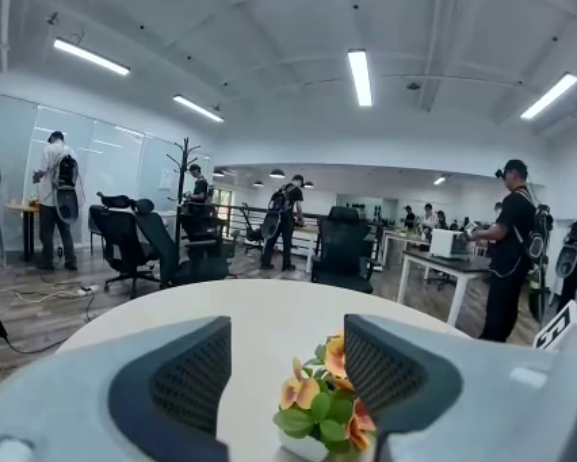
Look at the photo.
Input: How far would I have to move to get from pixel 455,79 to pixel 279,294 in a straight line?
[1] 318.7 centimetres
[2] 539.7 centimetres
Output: 1
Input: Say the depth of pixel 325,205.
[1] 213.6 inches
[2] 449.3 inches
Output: 1
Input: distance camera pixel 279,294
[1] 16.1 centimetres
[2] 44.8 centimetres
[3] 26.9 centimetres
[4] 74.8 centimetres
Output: 4
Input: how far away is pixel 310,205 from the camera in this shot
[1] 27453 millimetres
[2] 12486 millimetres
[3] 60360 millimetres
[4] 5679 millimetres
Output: 4
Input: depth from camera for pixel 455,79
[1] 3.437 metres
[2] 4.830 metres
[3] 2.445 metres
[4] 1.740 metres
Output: 4
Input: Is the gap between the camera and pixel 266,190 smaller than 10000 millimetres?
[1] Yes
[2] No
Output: 1
